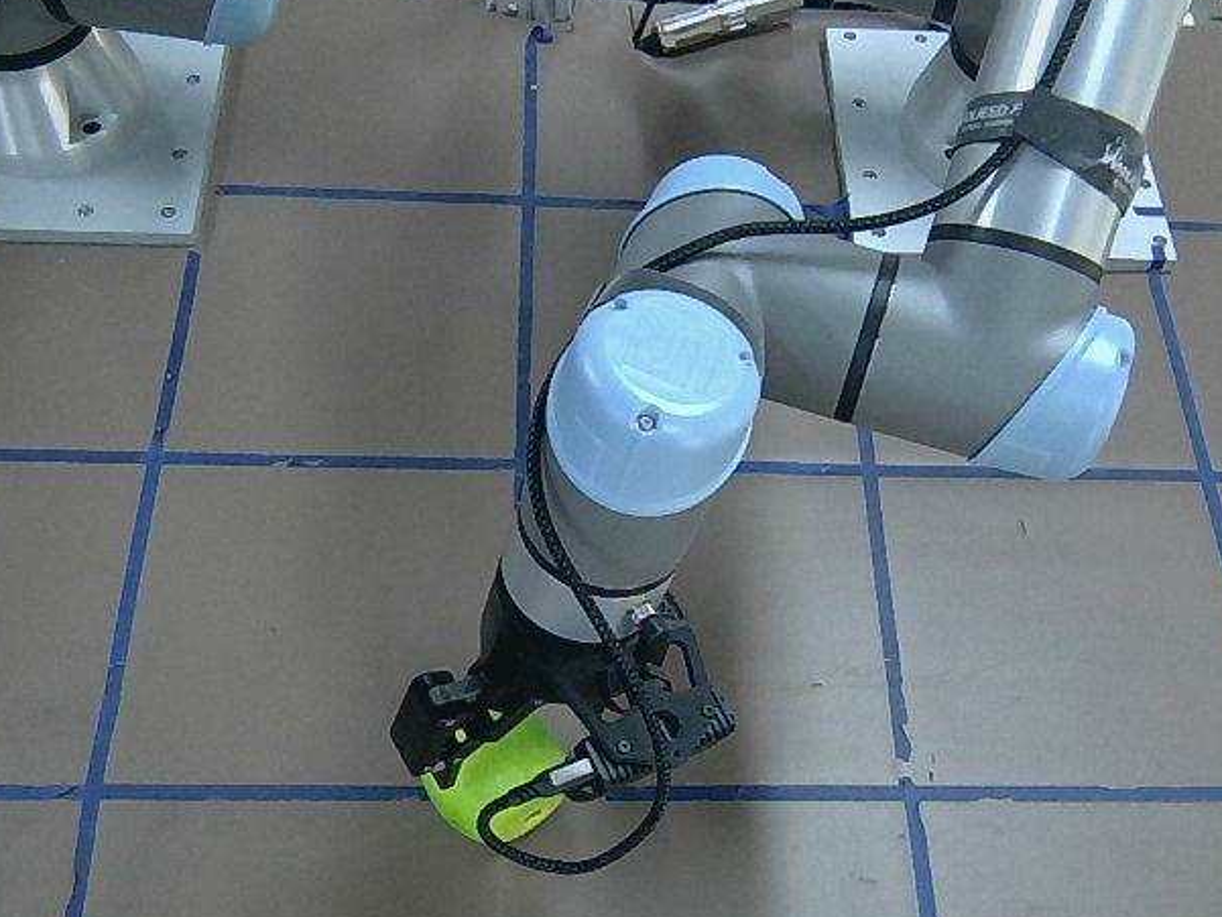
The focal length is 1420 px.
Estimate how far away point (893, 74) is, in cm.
116.4
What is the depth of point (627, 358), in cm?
51.6
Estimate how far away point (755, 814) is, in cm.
85.8
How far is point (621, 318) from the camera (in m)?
0.529
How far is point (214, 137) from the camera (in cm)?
110.3
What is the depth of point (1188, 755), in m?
0.883
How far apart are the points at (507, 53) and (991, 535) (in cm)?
56.8
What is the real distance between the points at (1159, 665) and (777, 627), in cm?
25.0
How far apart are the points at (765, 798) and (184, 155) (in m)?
0.665
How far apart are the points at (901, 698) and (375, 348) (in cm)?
44.6
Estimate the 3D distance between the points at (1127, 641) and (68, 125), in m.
0.840
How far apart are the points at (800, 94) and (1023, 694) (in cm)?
54.9
